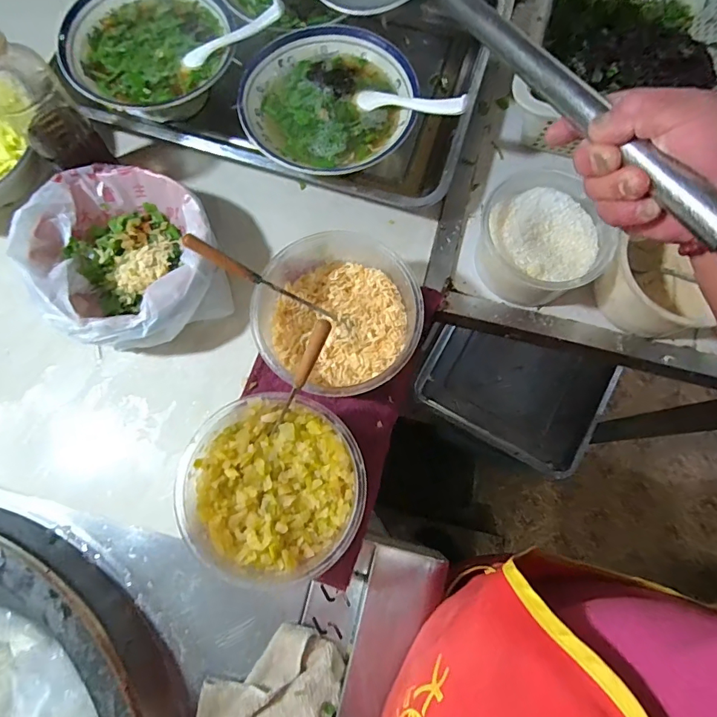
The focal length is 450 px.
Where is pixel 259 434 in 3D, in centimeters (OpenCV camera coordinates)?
(-9.2, 7.1, 41.8)

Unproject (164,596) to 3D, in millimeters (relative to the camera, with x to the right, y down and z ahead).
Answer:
(-215, 265, 498)

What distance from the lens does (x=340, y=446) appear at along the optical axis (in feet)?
1.32

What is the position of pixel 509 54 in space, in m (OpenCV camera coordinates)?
(0.115, -0.230, 0.339)

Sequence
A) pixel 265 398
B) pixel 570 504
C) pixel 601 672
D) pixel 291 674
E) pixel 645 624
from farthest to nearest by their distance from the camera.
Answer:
pixel 570 504
pixel 291 674
pixel 265 398
pixel 645 624
pixel 601 672

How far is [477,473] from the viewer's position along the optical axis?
1.29 metres

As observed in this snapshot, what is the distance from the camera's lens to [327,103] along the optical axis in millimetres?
511

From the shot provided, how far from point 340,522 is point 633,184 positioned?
0.34 meters

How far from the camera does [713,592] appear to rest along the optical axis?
1261 mm

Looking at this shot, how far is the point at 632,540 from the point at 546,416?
2.261 feet

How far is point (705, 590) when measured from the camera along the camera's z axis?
1.26 meters

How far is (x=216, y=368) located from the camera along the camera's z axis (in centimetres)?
49.2

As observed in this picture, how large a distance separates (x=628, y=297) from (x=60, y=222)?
1.918 feet

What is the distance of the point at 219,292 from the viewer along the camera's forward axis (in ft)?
1.64

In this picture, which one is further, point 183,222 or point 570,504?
point 570,504

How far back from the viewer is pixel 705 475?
1288 mm

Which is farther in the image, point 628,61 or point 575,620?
point 628,61

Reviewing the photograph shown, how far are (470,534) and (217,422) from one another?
0.96m

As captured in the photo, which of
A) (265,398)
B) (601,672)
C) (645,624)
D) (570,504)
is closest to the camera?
(601,672)

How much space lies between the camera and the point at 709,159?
0.809 feet

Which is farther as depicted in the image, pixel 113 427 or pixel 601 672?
pixel 113 427

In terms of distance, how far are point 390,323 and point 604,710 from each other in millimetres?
329

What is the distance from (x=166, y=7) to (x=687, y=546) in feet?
5.58
